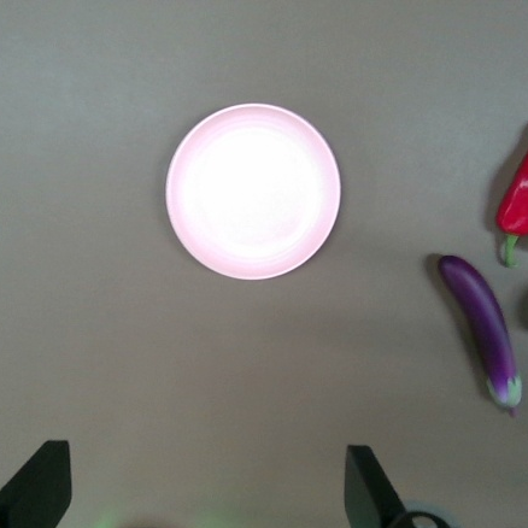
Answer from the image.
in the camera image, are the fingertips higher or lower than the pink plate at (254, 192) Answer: Lower.
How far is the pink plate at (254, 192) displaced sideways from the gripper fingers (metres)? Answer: Right by 0.030 meters.
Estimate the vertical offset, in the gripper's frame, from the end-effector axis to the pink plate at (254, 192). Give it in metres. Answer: Up by 0.148 meters.
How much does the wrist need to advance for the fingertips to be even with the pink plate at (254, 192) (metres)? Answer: About 0.402 meters.
